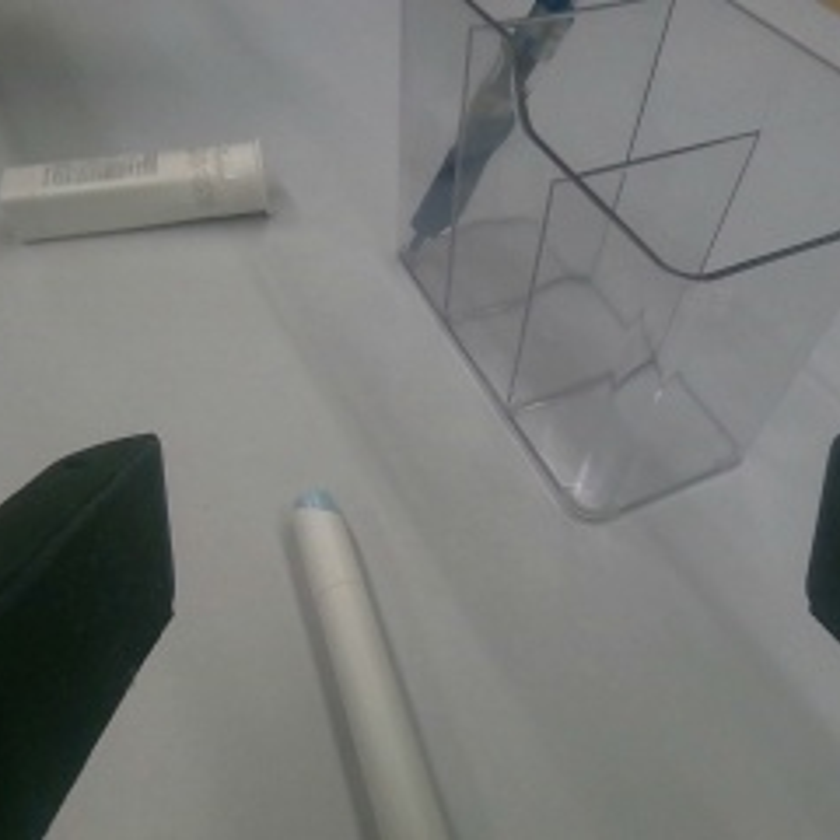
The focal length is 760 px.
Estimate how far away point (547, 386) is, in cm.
19.4
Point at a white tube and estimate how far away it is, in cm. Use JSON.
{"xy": [390, 761], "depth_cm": 15.9}
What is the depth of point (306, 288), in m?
0.260
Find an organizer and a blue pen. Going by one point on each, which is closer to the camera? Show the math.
Organizer: at (659, 173), depth ≈ 18.0 cm
Blue pen: at (537, 36), depth ≈ 20.2 cm
Depths: 18.0 < 20.2
Answer: organizer
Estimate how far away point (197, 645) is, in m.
0.179
